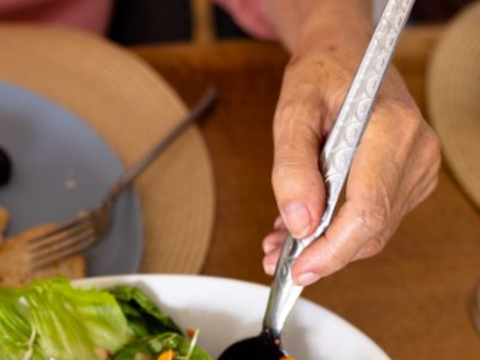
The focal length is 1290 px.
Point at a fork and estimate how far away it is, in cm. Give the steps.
Position in the image: (103, 212)
Opposite edges: (36, 269), (217, 93)
Size in the image = √((217 - 36)² + (269 - 93)²) = 252 px
Physical size ≈ 14.5 cm
Depth = focal length × physical size / size in the image = 1290 × 14.5 / 252 = 74.2 cm
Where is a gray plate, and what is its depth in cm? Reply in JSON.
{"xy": [29, 196], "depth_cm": 78.0}
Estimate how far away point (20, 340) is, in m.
0.639
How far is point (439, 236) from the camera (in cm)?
75.2
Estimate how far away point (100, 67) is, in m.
0.845
